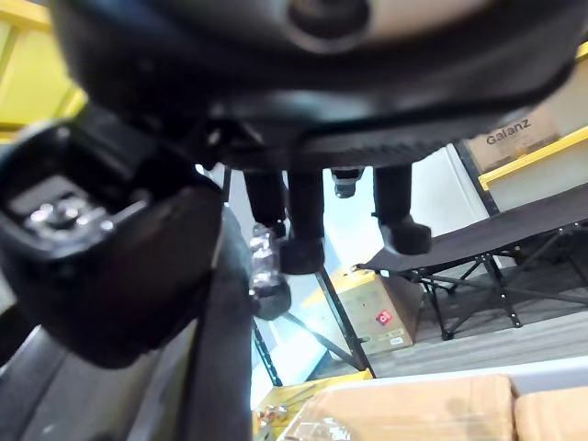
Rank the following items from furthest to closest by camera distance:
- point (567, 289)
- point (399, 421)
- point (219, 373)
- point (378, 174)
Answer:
point (567, 289) → point (399, 421) → point (378, 174) → point (219, 373)

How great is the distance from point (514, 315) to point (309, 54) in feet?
5.585

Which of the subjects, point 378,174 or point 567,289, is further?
point 567,289

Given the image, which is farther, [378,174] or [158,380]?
[378,174]

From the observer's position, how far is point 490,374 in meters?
0.254

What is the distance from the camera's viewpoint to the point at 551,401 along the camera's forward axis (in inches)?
8.35

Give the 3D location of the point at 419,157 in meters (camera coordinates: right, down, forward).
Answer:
(0.031, -0.018, 0.072)

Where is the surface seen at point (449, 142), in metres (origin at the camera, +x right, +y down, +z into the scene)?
(0.034, -0.019, 0.063)

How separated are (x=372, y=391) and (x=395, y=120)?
34.0cm

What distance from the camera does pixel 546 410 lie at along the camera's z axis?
0.205 m

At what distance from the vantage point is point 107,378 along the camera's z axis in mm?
65

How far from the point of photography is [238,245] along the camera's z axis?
0.281 ft

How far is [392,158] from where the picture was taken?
0.233 feet

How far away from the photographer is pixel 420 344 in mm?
1481

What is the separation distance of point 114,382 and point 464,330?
1679 millimetres

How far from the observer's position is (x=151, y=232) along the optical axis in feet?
0.181

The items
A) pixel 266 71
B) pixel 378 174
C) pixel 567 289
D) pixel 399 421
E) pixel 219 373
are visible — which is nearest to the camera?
pixel 266 71

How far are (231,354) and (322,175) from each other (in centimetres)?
6.7

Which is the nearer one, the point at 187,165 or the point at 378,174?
the point at 187,165

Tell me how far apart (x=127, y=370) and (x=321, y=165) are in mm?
68

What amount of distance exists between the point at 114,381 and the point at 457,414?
0.270 metres

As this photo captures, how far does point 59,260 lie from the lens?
0.047 metres

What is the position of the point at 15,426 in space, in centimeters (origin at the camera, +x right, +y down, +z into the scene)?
(-6.6, 4.6, 6.1)
